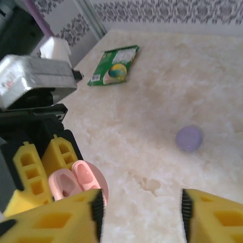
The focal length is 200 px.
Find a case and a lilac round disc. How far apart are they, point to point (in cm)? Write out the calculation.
Case: pixel (73, 182), depth ≈ 17.0 cm
Lilac round disc: pixel (189, 138), depth ≈ 37.3 cm
Difference across the image ≈ 14.8 cm
Depth difference = 37.3 - 17.0 = 20.3 cm
Total distance = √(difference across the image² + depth difference²) = √(14.8² + 20.3²) = 25.1 cm
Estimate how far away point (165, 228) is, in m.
0.321
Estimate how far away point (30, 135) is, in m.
0.187
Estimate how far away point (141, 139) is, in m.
0.436
